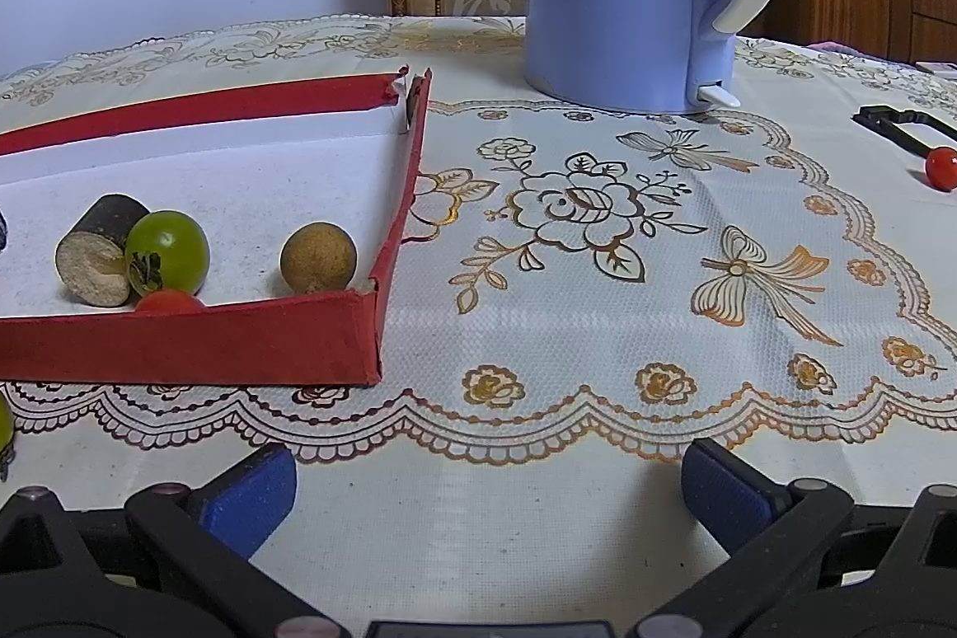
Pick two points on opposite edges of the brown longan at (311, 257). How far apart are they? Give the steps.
Real size ≈ 2.6 cm
Opposite edges: (280, 261), (357, 253)
Size in pixels = √((357 - 280)² + (261 - 253)²) = 77 px
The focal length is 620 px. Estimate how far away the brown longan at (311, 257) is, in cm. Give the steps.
Distance = focal length × real size / size in pixels = 620 × 2.6 / 77 = 20.9 cm
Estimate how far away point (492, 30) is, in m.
0.53
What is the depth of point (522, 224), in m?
0.25
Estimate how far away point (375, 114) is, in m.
0.31
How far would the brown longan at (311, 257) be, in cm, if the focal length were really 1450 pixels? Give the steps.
Distance = focal length × real size / size in pixels = 1450 × 2.6 / 77 = 49.0 cm
